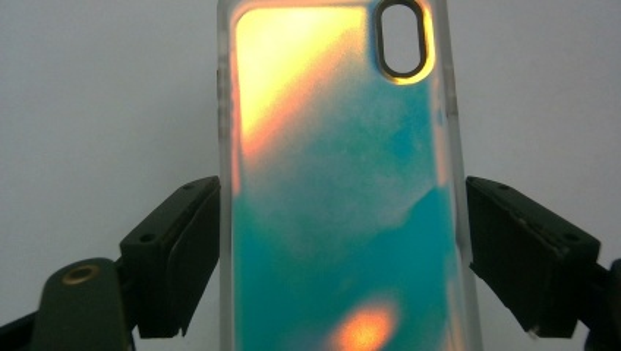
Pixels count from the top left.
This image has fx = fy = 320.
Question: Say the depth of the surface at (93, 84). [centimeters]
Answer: 19.2

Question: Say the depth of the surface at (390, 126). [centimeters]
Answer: 8.8

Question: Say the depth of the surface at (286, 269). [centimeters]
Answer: 8.4

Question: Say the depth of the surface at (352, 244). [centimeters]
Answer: 8.5

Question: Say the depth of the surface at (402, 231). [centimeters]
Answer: 8.5

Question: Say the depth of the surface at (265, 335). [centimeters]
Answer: 8.2

